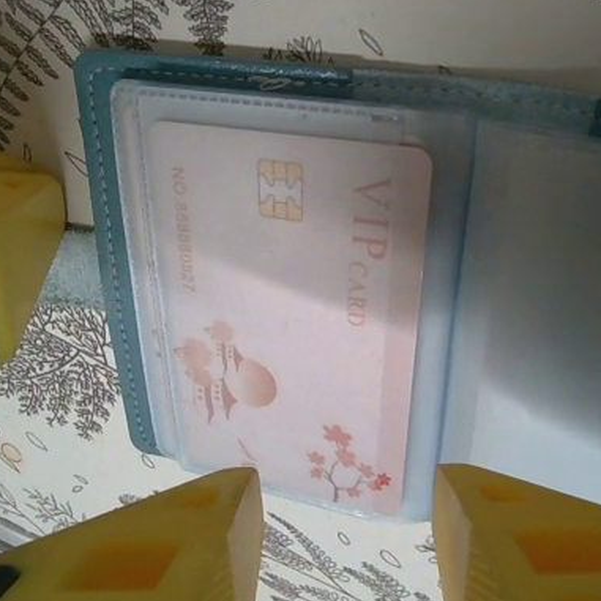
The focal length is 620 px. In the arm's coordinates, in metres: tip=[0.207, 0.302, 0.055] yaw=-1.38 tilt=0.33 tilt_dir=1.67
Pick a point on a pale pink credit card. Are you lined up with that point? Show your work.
Pale pink credit card: at (289, 306)
Going straight down, the gripper lands at: (400, 372)
Error right in the picture: about -0.023 m
Error up in the picture: about 0.013 m
Picture right, in the arm's axes = (cos(yaw), sin(yaw)) = (cos(-1.38), sin(-1.38)) = (0.190, -0.982)
Picture up, in the arm's axes = (-sin(yaw), cos(yaw)) = (0.982, 0.190)
Move = error right * picture right + error up * picture up = -0.023 * (0.190, -0.982) + 0.013 * (0.982, 0.190) = (0.008, 0.025) m
New position = tip + move = (0.207, 0.302) + (0.008, 0.025) = (0.215, 0.327) m
Distance to move = sqrt(0.008^2 + 0.025^2) = 0.026 m
Lined up (within 0.02 m)? 0.026 >= 0.02, so no
